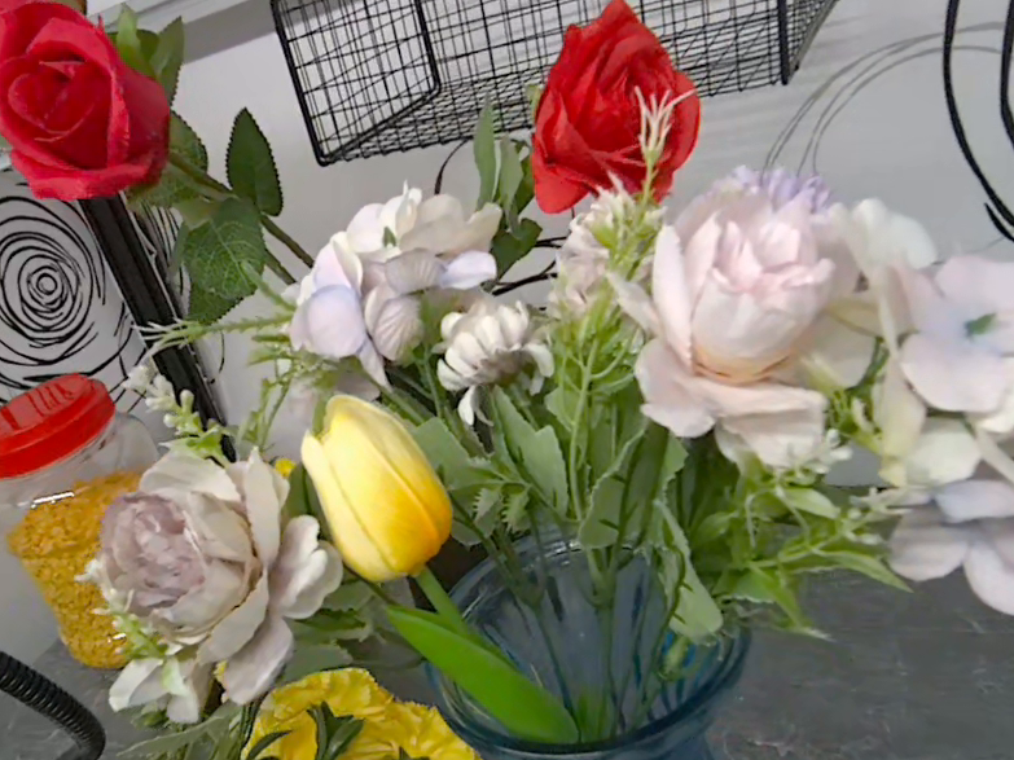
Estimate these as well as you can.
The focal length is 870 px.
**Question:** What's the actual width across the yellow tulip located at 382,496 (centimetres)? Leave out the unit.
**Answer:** 2.9

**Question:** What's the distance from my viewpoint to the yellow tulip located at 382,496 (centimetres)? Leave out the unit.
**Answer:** 21.7

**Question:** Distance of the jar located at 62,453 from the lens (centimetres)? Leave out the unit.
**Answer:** 63.9

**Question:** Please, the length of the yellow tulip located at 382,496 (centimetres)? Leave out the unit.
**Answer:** 4.6

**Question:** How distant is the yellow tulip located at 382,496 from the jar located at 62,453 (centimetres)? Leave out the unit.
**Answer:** 49.4

